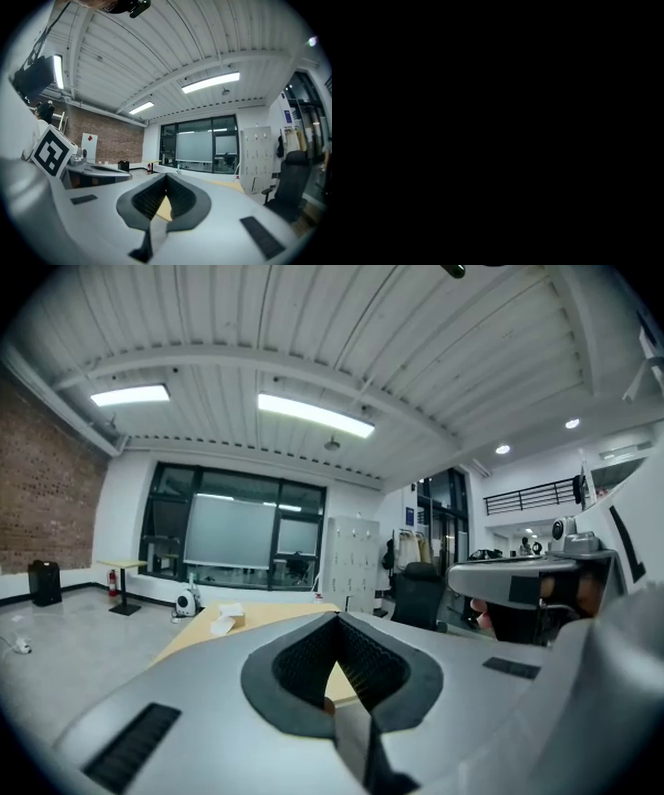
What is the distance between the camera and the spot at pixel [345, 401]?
1.57 m
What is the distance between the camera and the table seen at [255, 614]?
0.95 m
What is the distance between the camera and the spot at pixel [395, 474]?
3.13 m
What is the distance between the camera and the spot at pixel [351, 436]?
2.18 m
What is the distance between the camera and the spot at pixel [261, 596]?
2.66 m
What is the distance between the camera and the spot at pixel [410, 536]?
3.40 m
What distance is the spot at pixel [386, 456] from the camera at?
2.54 m
